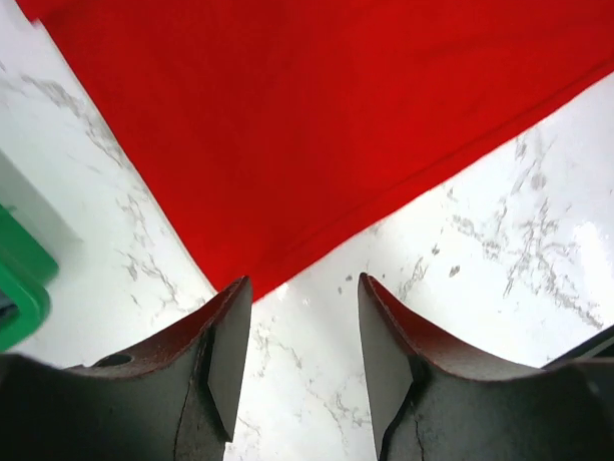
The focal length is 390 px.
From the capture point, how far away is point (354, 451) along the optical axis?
35.3cm

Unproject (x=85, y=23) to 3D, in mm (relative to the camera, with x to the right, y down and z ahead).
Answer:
(-127, -119, 225)

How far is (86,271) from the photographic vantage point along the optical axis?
10.59 inches

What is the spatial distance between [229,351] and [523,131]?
0.903 ft

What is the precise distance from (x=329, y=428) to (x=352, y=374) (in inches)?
2.27

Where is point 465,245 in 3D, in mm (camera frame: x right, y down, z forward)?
(124, 11, 308)

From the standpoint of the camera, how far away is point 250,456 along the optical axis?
1.105 feet

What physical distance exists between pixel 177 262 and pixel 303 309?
3.95 inches

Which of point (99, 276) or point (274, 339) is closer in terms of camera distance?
point (99, 276)

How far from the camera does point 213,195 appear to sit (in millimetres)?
266

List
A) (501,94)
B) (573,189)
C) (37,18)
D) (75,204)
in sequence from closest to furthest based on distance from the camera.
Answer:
(37,18)
(75,204)
(501,94)
(573,189)

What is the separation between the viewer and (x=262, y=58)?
24.5cm

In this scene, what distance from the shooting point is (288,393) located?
1.062ft

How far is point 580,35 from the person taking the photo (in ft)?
0.893

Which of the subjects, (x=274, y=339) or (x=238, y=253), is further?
(x=274, y=339)

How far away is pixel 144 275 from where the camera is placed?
276 millimetres

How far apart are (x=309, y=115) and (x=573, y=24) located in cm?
19.4

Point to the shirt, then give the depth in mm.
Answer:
[332,113], 262 mm
